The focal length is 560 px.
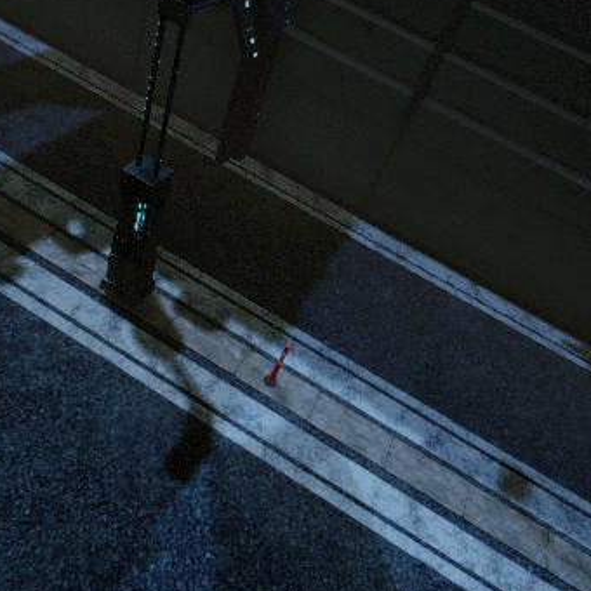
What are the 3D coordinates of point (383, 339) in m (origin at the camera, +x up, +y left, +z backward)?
(-0.70, -1.54, -9.92)

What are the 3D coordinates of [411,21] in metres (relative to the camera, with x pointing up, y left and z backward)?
(4.68, -1.98, -8.79)

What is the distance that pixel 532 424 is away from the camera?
383 inches

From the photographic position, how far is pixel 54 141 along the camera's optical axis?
1054 cm

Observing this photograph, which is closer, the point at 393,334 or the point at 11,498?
the point at 11,498

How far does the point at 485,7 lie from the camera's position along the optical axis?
27.0 feet

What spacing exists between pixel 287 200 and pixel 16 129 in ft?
17.8

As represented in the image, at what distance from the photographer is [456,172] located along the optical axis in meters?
10.5

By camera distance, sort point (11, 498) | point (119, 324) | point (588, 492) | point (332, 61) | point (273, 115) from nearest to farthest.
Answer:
1. point (11, 498)
2. point (119, 324)
3. point (588, 492)
4. point (332, 61)
5. point (273, 115)

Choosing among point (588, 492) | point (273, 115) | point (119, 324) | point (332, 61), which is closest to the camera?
point (119, 324)

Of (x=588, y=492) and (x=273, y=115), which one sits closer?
(x=588, y=492)

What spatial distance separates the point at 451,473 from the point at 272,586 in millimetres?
3080

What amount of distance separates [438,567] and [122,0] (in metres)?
11.7

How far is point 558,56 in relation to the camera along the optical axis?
26.9 feet

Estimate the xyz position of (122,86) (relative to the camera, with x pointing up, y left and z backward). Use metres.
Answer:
(4.88, 4.01, -12.36)

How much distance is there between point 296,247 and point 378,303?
1865 mm

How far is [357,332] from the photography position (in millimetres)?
9840

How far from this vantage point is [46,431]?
734 centimetres

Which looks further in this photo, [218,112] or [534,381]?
[218,112]

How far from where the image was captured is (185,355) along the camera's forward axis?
860 centimetres

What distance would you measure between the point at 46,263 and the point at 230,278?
2.91 m

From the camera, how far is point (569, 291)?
1107 cm

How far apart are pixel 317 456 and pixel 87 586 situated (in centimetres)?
310
